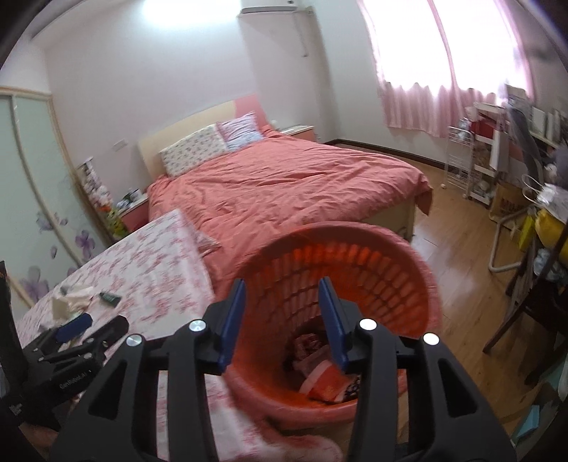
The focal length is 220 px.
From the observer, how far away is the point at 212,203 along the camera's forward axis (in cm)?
119.6

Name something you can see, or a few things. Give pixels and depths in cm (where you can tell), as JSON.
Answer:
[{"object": "dark chair", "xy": [525, 306]}, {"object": "white rack", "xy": [462, 160], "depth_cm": 148.5}, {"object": "orange slotted basket", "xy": [355, 270], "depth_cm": 35.6}, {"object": "clear box", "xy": [309, 362]}]

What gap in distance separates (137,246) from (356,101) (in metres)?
2.94

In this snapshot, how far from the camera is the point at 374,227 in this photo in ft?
0.97

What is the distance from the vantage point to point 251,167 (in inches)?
62.06

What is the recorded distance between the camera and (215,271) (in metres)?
0.71

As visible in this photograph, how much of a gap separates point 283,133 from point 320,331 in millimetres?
2311

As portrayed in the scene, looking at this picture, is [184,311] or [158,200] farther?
[158,200]

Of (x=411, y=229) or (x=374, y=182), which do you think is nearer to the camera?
(x=374, y=182)

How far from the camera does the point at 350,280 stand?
0.37 m

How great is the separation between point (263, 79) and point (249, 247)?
248.6 cm

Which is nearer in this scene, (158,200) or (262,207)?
(262,207)

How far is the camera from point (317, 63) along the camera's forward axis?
2439mm

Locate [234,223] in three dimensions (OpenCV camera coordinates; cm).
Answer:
(-20.7, -4.1, 91.9)

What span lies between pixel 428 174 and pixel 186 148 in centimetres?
251.7

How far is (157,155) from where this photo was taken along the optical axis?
2.00 m

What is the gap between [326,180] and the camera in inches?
39.94

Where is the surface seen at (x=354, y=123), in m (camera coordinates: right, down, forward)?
(0.992, -1.509, 2.642)
